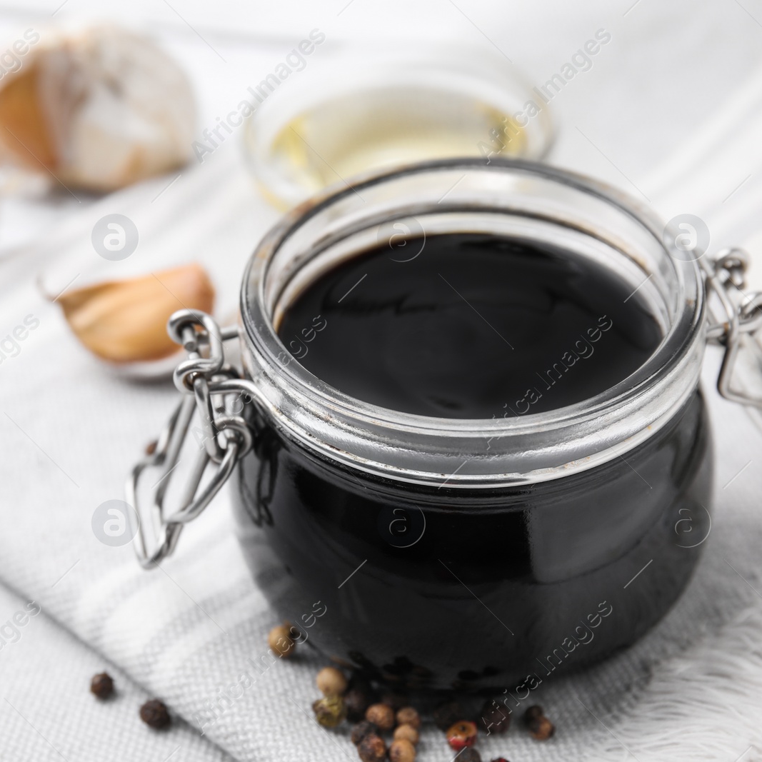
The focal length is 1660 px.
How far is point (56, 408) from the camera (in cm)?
33.7
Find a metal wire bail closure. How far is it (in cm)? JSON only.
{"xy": [235, 436], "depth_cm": 26.0}
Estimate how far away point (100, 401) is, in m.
0.338
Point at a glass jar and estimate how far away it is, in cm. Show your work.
Location: (458, 488)
Edges: (133, 502), (732, 392)
Size in pixels = sqrt((732 - 133)^2 + (502 - 392)^2) = 609 px
Real size: about 9.3 cm
Distance = focal length * real size / size in pixels = 1660 * 9.3 / 609 = 25.3 cm
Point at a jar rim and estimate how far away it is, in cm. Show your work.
Location: (477, 436)
Edges: (244, 333), (703, 323)
Size in pixels = sqrt((703 - 244)^2 + (333 - 323)^2) = 459 px
Real size: about 6.8 cm
Distance = focal length * real size / size in pixels = 1660 * 6.8 / 459 = 24.6 cm
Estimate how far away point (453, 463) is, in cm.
23.6
